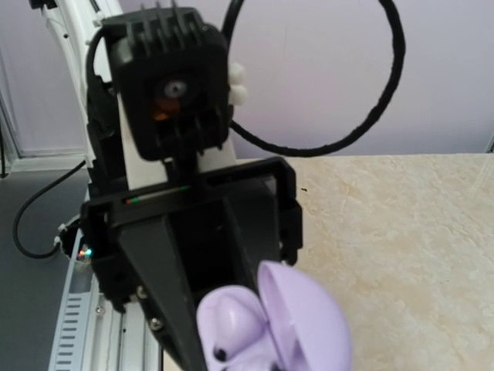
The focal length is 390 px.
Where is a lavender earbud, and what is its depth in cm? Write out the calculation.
Location: (239, 325)
Edge pixels: (216, 328), (264, 330)
Span in the image = sqrt((264 - 216)^2 + (330 - 328)^2) = 48 px
Actual span ≈ 1.3 cm
Depth = focal length * actual span / span in the image = 390 * 1.3 / 48 = 10.6 cm
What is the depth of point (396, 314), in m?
0.48
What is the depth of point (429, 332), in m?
0.46
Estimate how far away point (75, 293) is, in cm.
48.0
